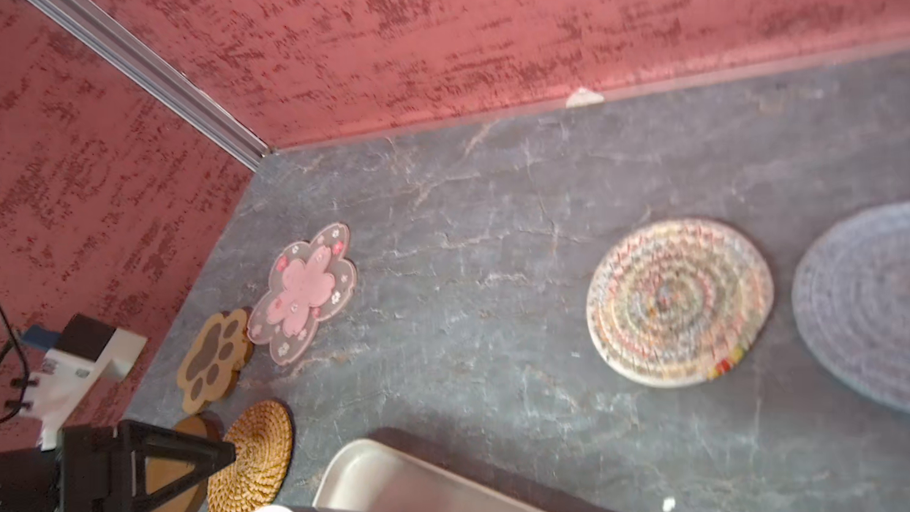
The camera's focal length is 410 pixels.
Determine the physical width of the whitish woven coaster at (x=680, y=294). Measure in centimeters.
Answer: 10.3 cm
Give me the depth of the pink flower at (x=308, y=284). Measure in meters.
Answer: 0.447 m
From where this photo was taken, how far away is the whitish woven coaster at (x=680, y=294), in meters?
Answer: 0.252 m
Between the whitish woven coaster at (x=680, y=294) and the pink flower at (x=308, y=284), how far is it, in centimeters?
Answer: 37.7 cm
